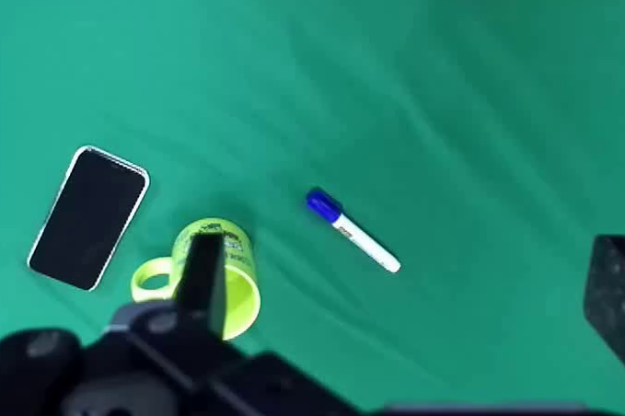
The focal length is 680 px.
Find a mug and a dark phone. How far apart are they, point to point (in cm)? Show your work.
Mug: at (237, 246), depth ~ 66.1 cm
Dark phone: at (107, 183), depth ~ 66.4 cm
Difference in the image plane ~ 14.3 cm
Depth difference = 66.4 - 66.1 = 0.3 cm
Total distance = sqrt(difference in the image plane**2 + depth difference**2) = sqrt(14.3**2 + 0.3**2) = 14.3 cm
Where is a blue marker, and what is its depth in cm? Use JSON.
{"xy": [319, 200], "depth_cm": 68.8}
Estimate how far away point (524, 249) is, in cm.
75.2
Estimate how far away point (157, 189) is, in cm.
67.6
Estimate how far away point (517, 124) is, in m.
0.690
